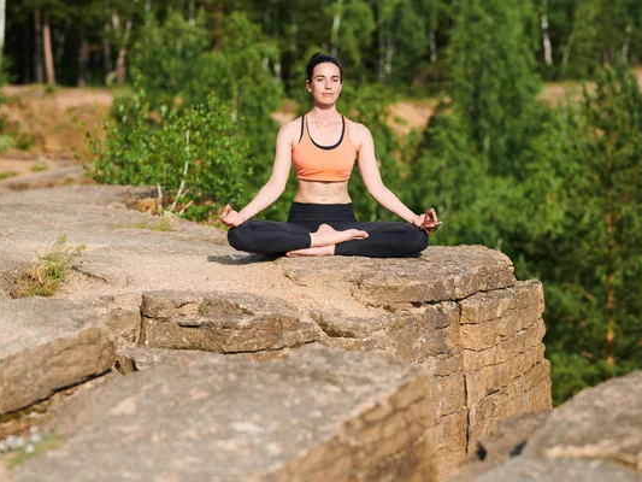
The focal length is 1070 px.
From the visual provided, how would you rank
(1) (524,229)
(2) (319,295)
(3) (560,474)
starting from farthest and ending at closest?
(1) (524,229)
(2) (319,295)
(3) (560,474)

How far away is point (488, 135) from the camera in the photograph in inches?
1439

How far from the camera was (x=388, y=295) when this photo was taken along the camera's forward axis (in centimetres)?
766

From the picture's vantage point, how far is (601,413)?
489cm

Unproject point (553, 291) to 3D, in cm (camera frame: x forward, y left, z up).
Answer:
(2121, -459, -99)

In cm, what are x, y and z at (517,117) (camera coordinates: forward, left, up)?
(3723, -681, 428)

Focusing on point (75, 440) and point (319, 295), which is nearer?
point (75, 440)

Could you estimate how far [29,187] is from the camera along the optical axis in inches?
659

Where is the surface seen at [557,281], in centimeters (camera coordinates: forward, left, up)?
(2241, -493, -84)

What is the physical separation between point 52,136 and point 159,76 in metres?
6.72

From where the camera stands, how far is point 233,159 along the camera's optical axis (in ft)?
49.8

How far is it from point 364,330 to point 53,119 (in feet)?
97.6

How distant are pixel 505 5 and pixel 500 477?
36.6 meters

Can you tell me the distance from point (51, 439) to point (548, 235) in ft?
62.5

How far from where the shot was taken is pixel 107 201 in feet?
43.8

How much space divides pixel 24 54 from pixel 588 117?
31121 mm

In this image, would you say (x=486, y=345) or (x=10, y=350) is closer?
(x=10, y=350)

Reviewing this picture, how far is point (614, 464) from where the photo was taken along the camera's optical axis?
4545 mm

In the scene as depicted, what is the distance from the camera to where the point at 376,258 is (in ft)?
27.5

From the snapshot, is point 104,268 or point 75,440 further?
point 104,268

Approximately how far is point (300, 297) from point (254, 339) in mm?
673

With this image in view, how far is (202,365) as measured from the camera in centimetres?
558

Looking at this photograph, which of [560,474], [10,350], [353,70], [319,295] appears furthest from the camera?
[353,70]
